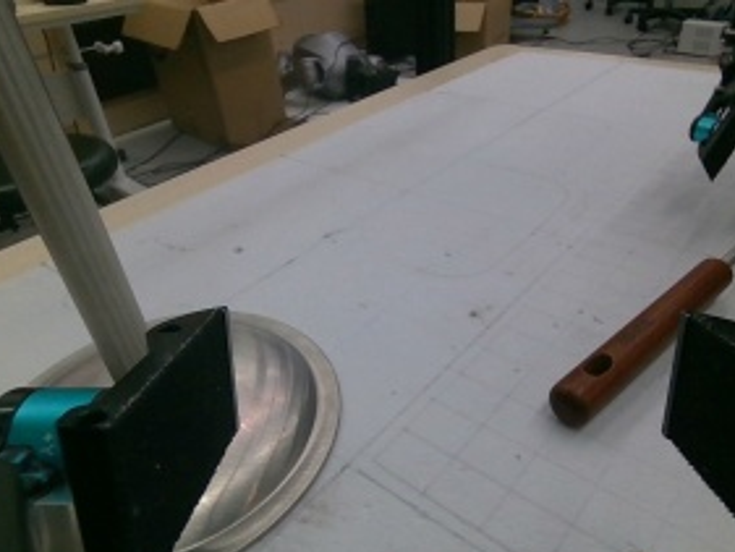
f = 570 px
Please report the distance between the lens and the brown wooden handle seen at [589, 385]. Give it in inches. 8.6 inches from the camera.
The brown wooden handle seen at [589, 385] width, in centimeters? 1.7 centimeters
